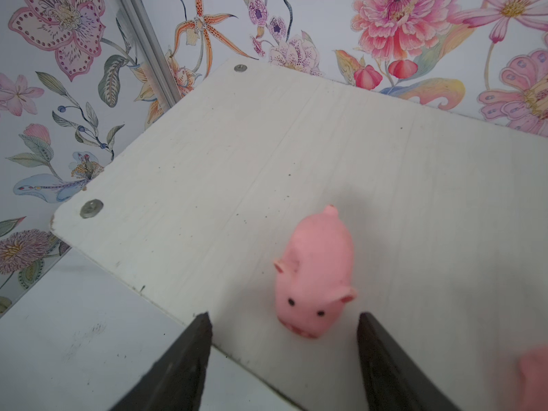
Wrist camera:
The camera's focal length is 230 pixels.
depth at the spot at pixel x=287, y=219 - 13 cm
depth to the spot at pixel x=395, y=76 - 34 cm
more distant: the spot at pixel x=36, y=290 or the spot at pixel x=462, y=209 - The spot at pixel x=36, y=290
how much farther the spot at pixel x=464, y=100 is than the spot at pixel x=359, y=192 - 18 cm
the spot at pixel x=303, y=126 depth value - 17 cm
